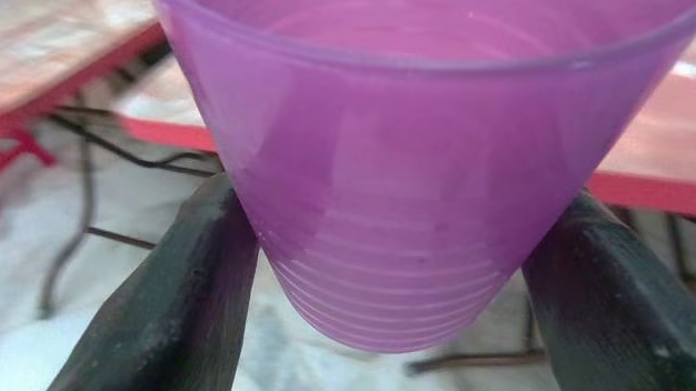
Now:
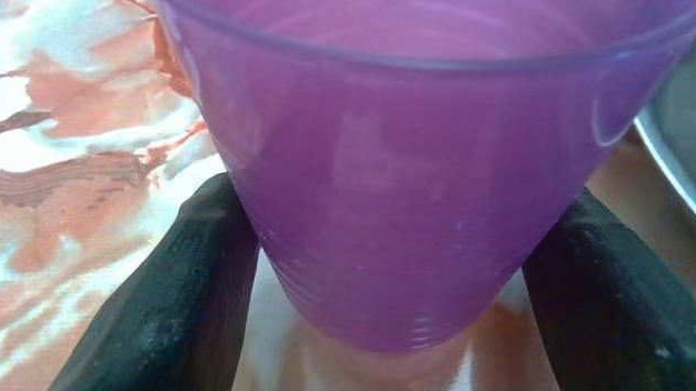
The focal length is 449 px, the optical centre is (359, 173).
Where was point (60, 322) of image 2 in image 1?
hidden
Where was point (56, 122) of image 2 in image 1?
hidden
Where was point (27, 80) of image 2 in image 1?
hidden
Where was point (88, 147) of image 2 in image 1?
hidden
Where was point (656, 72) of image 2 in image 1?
on the gripper
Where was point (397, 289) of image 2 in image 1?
on the gripper
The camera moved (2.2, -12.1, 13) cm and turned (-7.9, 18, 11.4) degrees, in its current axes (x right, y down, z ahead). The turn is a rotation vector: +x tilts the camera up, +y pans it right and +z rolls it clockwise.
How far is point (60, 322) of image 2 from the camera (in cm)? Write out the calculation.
In image 1: hidden, so can't triangulate
Estimated depth: about 11.2 cm
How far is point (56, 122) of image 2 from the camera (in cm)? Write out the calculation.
In image 1: hidden, so can't triangulate
Estimated depth: about 16.2 cm
